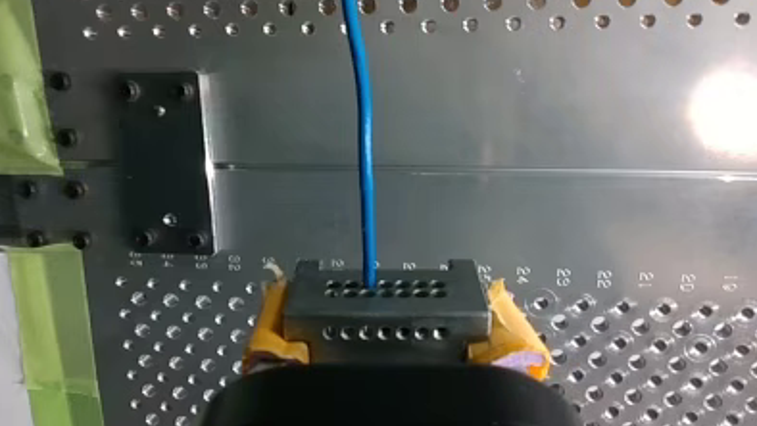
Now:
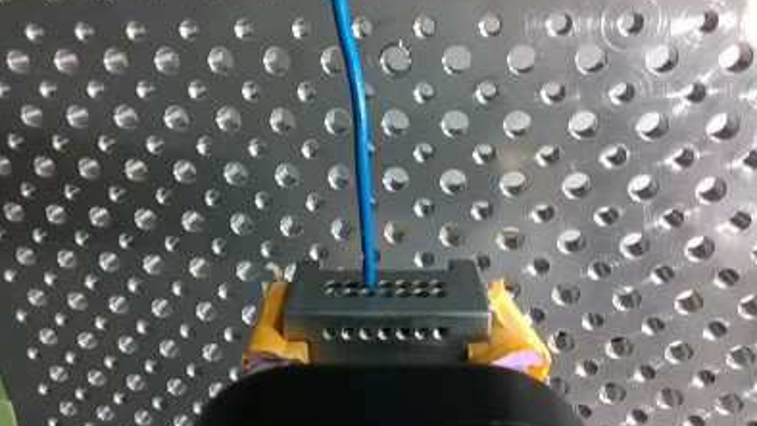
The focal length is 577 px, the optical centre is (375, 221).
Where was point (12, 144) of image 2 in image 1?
[156, 348]
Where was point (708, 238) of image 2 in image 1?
[595, 420]
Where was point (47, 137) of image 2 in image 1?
[182, 345]
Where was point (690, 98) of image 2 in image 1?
[577, 342]
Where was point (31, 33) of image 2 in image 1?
[182, 284]
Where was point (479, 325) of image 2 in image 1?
moved
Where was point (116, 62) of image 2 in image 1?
[235, 303]
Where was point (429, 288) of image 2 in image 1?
on the gripper
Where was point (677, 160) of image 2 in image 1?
[573, 375]
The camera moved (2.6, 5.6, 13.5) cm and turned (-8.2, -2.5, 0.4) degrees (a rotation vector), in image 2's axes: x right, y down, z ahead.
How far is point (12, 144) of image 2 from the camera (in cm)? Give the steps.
Same point in image 1: (156, 348)
Lens distortion: small
Without the rotation = (156, 348) rotated by (8.2, 2.5, -0.4) degrees = (189, 264)
Parallax in x = 189 − 12 = 177 px
Pixels from centre = 189 − 375 = -186 px
Depth = (focal length × move right − pixels from centre × move ahead) ÷ parallax = (577 × 2.6 − (-186) × 13.5) ÷ 177 = (1500.2 − (-2511)) ÷ 177 = 4011.2 ÷ 177 = 22.7 cm
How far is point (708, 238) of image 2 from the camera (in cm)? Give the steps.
Same point in image 1: (595, 420)
Lens distortion: small
Without the rotation = (595, 420) rotated by (8.2, 2.5, -0.4) degrees = (616, 332)
Parallax in y = 332 − 238 = 94 px
Pixels from centre = 332 − 221 = 111 px
Depth = (focal length × move down − pixels from centre × move ahead) ÷ parallax = (577 × 5.6 − 111 × 13.5) ÷ 94 = (3231.2 − 1498.5) ÷ 94 = 1732.7 ÷ 94 = 18.4 cm
